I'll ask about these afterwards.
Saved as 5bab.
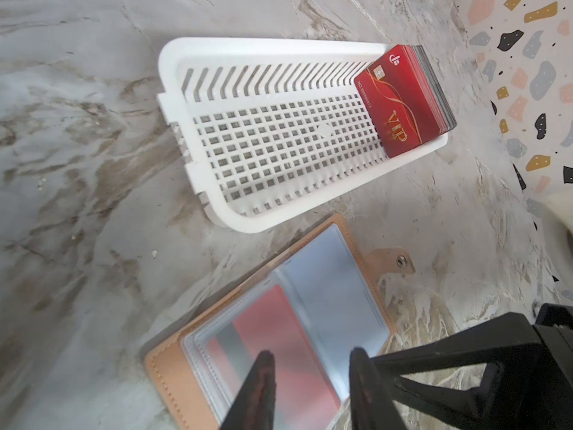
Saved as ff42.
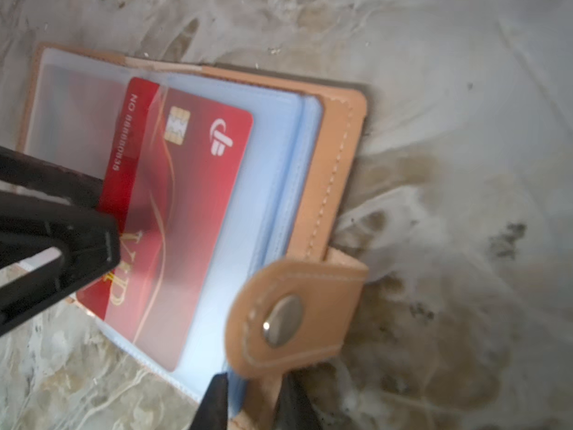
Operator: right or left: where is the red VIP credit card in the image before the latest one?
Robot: Right
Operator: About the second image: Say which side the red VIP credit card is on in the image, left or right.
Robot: Left
